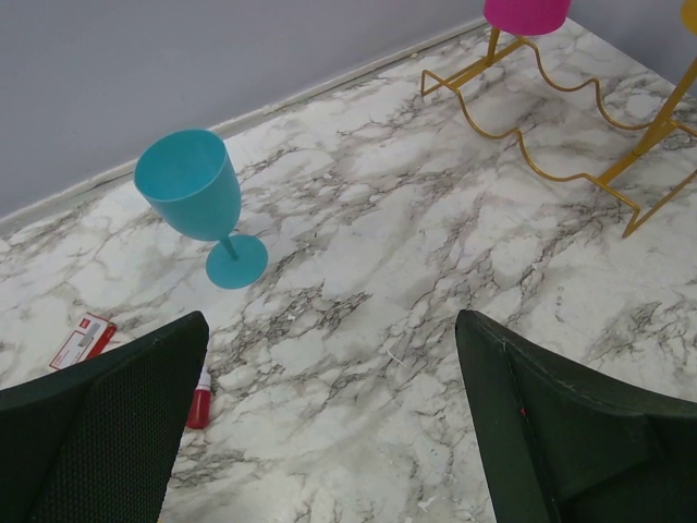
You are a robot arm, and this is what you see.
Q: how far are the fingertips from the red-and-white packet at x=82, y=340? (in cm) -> 41.9 cm
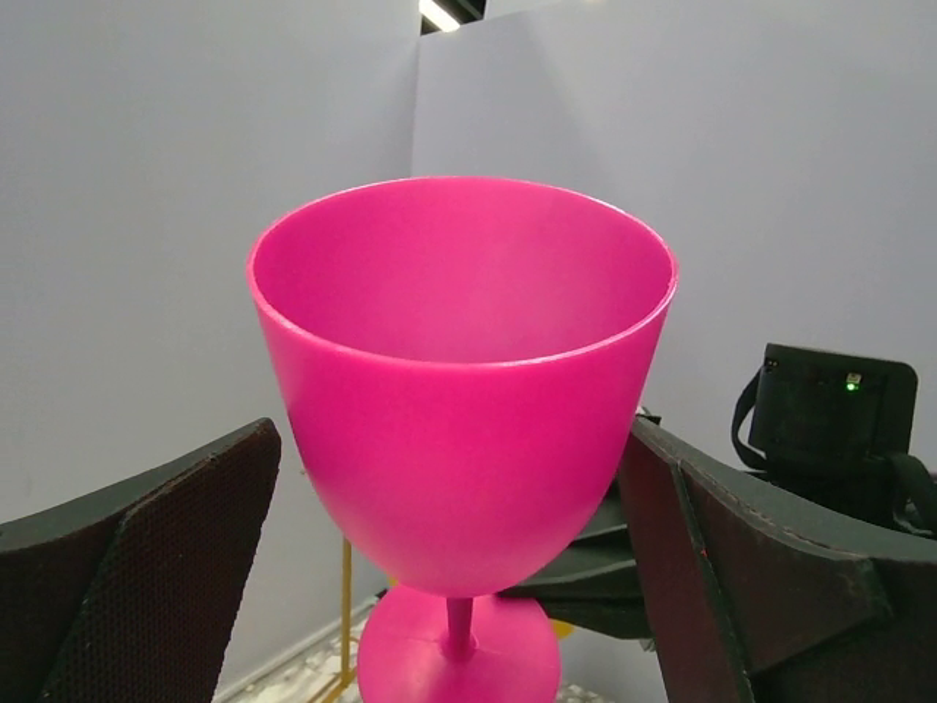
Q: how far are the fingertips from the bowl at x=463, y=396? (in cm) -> 6.3 cm
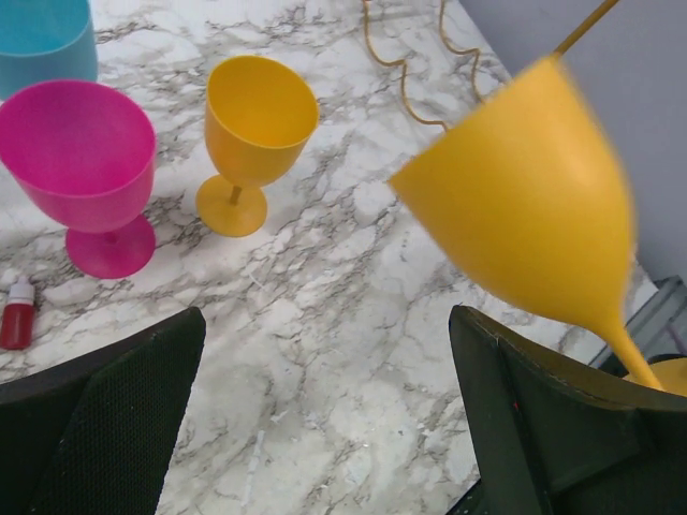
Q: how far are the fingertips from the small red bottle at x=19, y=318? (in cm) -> 31.1 cm
